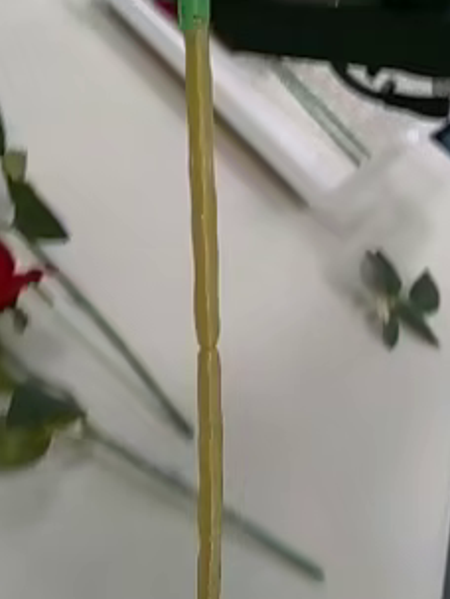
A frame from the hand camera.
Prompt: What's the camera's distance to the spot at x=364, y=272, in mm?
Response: 739

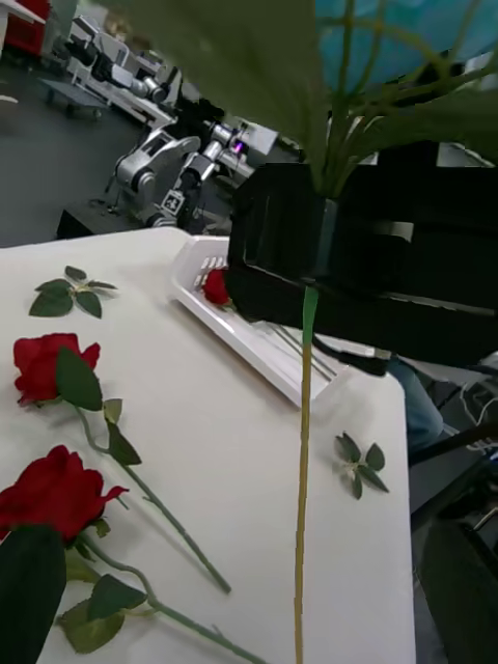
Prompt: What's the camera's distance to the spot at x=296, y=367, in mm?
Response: 774

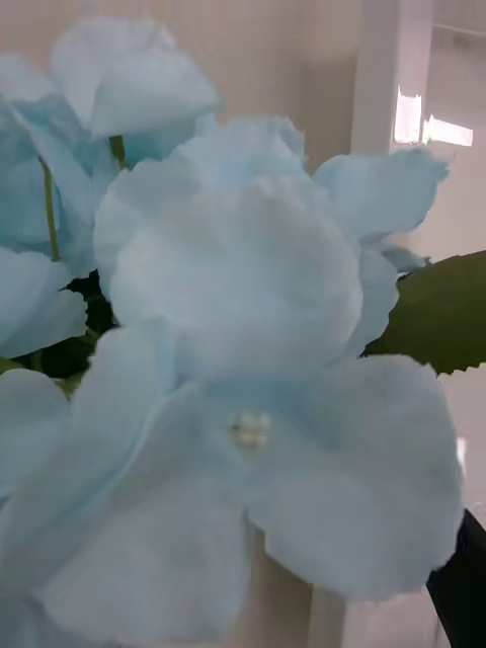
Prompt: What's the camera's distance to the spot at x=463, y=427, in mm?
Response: 184

